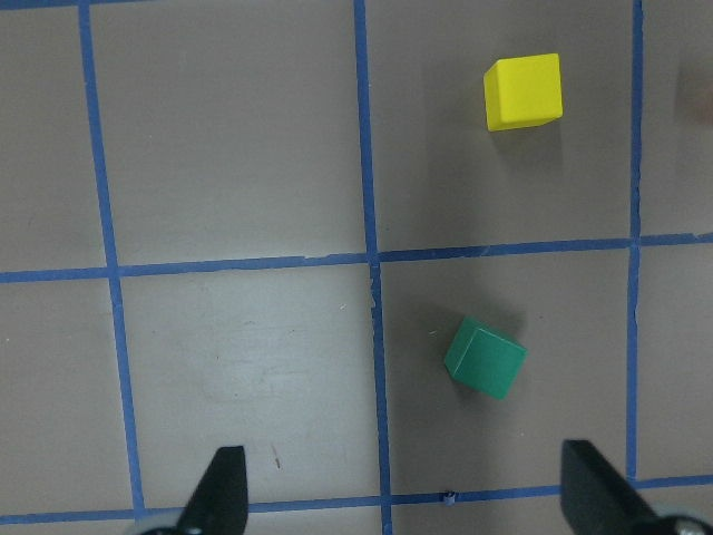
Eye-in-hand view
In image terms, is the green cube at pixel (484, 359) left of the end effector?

no

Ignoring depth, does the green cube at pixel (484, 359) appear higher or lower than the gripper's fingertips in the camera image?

In the camera image, the green cube at pixel (484, 359) appears higher than the gripper's fingertips.

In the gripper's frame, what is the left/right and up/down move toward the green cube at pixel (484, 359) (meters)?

You'd move 0.093 m right and 0.048 m down.

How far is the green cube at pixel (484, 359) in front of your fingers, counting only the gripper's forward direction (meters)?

Roughly 0.274 m ahead of the tips.

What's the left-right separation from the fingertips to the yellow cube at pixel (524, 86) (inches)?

Should be 4.7 in right.

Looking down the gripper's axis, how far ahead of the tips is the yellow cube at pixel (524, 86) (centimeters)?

Roughly 27.2 cm.

